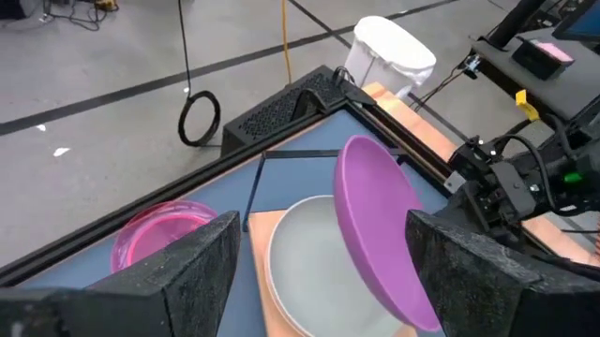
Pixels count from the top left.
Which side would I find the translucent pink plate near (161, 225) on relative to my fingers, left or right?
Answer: The answer is left.
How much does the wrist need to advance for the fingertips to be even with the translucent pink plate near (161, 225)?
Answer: About 29.1 cm.
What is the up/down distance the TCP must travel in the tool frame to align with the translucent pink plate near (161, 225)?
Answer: Jog 16.9 cm down.
